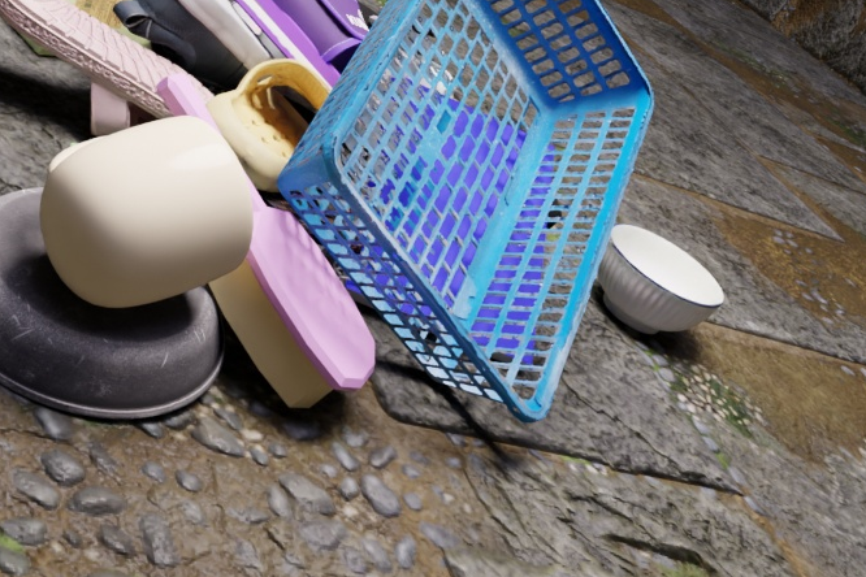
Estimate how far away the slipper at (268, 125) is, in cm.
96.5
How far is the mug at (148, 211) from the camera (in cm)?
68.1
